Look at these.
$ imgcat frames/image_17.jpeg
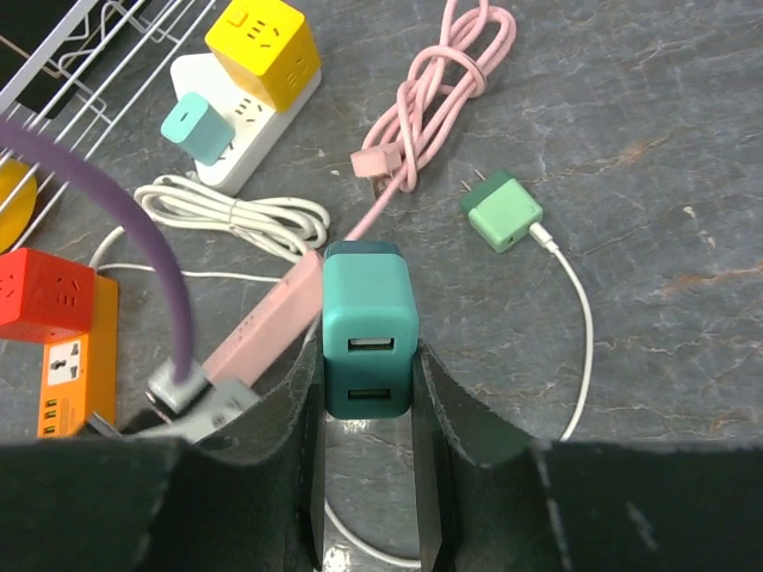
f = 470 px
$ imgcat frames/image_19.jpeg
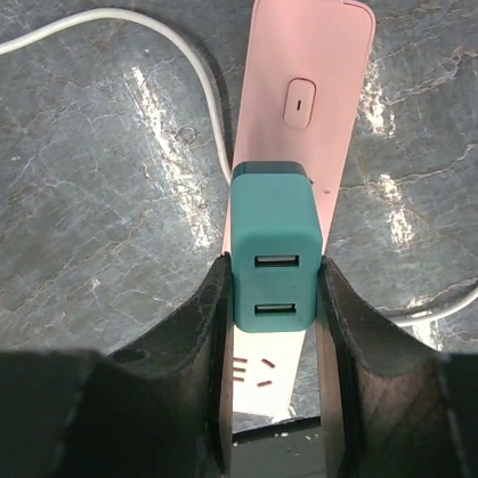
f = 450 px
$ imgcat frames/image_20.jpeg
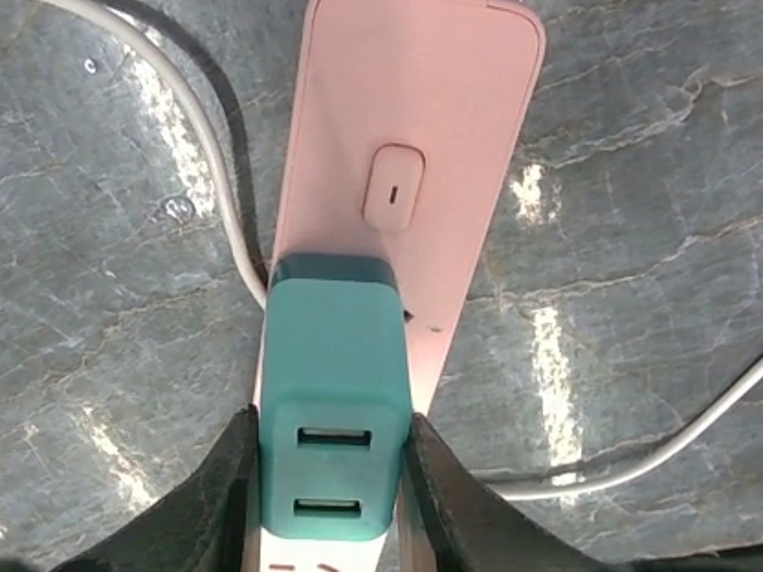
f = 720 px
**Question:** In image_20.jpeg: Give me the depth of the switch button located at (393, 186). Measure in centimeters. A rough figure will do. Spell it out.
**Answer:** Fourteen centimetres

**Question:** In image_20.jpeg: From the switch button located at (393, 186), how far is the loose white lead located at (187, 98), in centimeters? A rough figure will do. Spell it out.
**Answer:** Five centimetres

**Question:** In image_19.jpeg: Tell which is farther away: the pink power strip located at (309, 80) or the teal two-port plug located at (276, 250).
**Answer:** The pink power strip

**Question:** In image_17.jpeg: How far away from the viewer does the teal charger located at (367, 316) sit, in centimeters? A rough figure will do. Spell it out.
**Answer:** Twelve centimetres

